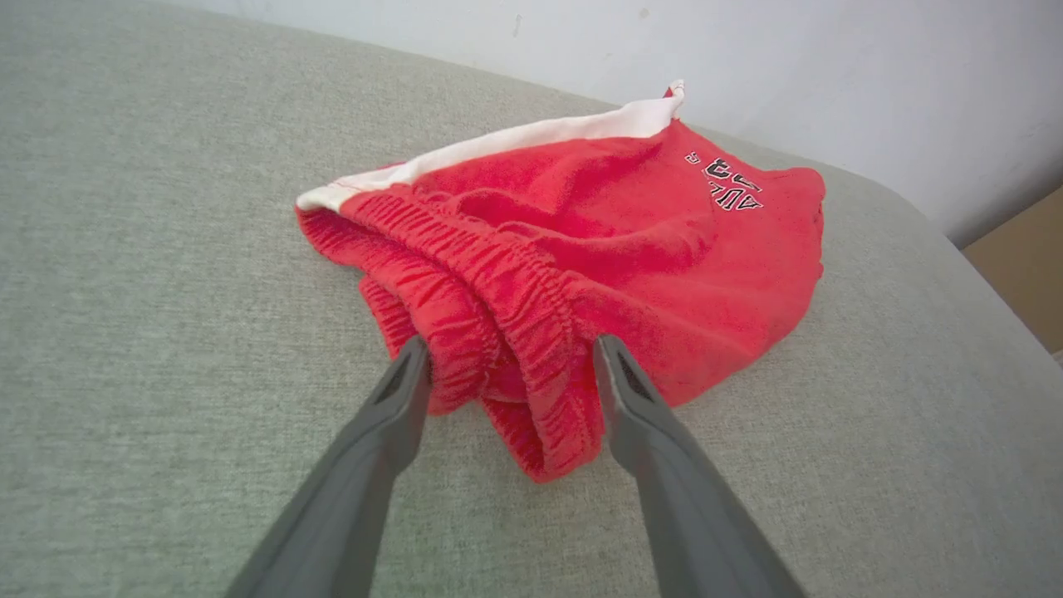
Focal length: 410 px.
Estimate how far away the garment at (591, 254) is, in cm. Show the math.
Physical span: about 14.4 cm
Opposite edges: (515, 127), (680, 403)
Span in pixels = sqrt((680 - 515)^2 + (403 - 127)^2) = 322 px
Distance from the camera = focal length * physical span / span in pixels = 410 * 14.4 / 322 = 18.3 cm
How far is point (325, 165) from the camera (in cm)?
17.9
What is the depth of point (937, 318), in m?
0.301
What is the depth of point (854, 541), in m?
0.163
